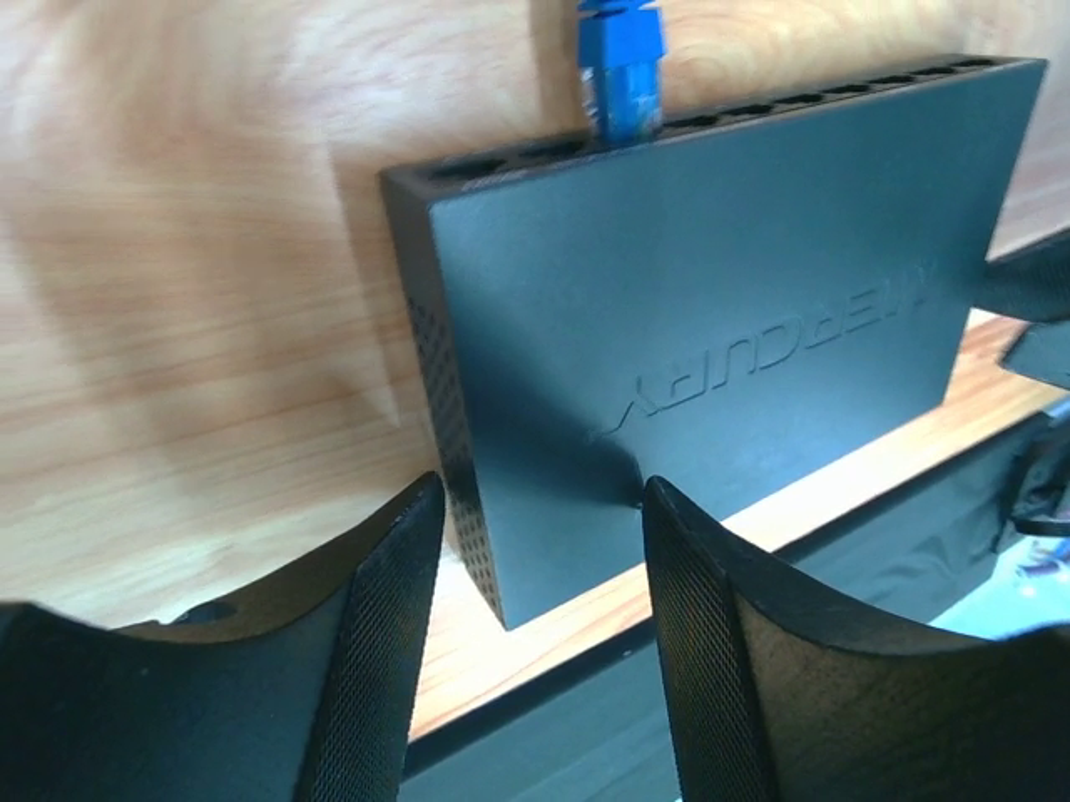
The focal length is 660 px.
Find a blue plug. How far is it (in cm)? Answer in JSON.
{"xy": [622, 45], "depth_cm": 10.8}
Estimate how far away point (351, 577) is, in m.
0.088
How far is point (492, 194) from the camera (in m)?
0.099
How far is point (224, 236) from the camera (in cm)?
10.6
